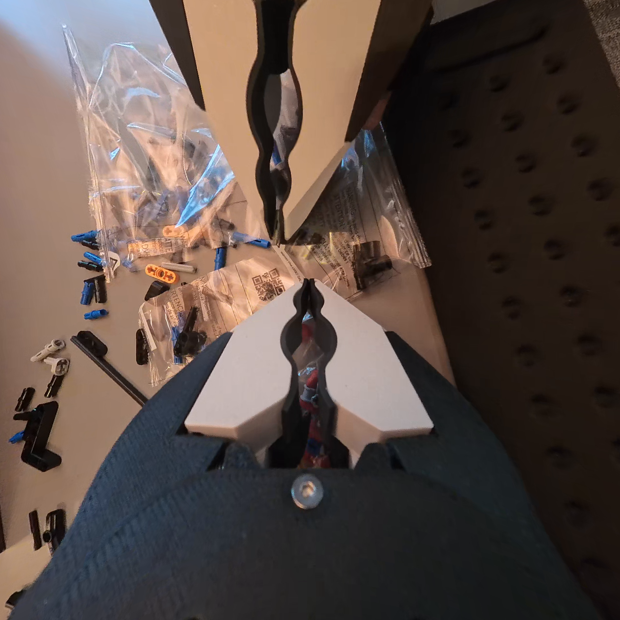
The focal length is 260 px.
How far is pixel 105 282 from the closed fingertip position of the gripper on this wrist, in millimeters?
145

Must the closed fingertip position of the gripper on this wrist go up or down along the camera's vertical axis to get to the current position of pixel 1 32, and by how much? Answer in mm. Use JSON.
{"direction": "up", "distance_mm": 215}

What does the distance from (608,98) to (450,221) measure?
0.085 metres

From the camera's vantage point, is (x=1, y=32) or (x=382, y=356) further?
(x=1, y=32)

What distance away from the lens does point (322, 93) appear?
9.3 cm

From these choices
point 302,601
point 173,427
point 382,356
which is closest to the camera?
point 302,601

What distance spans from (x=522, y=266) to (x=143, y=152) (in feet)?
0.783

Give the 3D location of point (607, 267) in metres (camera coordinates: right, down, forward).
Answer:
(0.128, -0.018, 0.112)

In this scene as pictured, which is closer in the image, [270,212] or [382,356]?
[382,356]

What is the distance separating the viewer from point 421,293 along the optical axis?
0.143 meters

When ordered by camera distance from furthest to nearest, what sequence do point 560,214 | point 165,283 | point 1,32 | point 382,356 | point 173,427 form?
point 1,32 > point 165,283 > point 560,214 > point 382,356 > point 173,427

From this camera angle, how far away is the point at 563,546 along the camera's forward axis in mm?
108

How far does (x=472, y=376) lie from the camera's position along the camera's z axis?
126 millimetres

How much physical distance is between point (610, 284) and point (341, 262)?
0.389ft

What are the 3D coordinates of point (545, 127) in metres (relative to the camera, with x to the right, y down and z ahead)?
(0.109, -0.085, 0.121)

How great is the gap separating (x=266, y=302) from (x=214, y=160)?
101 millimetres

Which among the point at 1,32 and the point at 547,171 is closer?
the point at 547,171

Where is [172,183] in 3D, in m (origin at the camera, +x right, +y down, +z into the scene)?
(-0.092, -0.085, 0.174)

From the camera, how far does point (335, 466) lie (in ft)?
0.453

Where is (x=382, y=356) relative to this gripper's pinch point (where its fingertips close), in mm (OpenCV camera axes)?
(24, 31, -67)

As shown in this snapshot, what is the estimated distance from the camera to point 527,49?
12.5cm

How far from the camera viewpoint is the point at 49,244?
0.191 m

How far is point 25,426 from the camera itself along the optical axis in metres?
0.174

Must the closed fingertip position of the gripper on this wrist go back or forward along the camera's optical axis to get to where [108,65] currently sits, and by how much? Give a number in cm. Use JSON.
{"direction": "forward", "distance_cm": 4.1}

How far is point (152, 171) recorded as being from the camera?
0.178 metres

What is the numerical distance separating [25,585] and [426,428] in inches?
11.35

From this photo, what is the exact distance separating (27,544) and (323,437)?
0.219 metres
